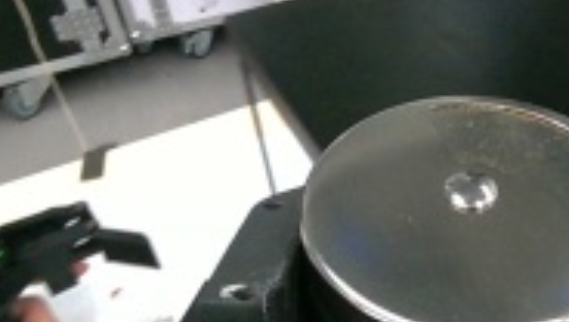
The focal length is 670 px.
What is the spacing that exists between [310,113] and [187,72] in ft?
5.956

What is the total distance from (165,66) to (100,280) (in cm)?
162.8

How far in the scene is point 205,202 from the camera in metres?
0.591

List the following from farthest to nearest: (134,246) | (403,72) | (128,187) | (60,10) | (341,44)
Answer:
(60,10) → (128,187) → (134,246) → (341,44) → (403,72)

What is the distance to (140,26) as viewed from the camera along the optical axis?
79.36 inches

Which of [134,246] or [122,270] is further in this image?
[122,270]

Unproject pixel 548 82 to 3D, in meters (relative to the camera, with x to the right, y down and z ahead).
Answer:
(0.114, -0.035, 0.280)

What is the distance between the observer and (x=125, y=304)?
516 millimetres

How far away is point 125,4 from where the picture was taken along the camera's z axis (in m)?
1.963

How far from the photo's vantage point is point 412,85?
293 mm

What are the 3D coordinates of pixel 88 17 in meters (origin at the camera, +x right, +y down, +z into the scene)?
(-0.514, -0.383, 1.935)

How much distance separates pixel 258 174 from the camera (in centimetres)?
61.0

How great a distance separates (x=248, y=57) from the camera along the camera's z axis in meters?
0.340

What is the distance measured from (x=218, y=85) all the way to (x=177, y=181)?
139.6 cm

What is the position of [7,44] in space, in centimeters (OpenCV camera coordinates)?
(-71.5, -30.2, 193.0)

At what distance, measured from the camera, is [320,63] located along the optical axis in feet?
1.045

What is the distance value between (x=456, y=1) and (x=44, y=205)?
1.427 ft

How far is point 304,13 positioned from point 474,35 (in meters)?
0.091

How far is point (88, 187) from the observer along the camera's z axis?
0.648 m

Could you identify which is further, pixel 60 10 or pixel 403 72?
pixel 60 10

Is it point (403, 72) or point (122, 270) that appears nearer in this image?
point (403, 72)

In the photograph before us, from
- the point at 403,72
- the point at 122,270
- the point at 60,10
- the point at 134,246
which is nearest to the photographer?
the point at 403,72

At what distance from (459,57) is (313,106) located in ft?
0.241
